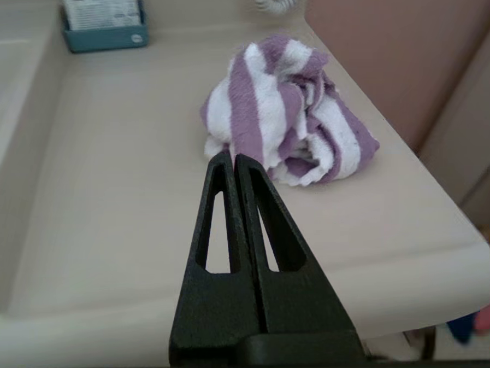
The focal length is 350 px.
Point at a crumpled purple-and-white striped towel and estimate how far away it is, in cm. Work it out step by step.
Pixel: (286, 111)
Edge pixels: (216, 86), (378, 142)
Size in the image = √((378 - 216)² + (142 - 86)²) = 171 px
Physical size ≈ 14.9 cm
Depth = focal length × physical size / size in the image = 350 × 14.9 / 171 = 30.5 cm
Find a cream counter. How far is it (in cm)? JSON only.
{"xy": [133, 160], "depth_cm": 33.4}
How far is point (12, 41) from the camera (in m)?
0.40
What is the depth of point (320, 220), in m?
0.28
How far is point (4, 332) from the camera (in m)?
0.23
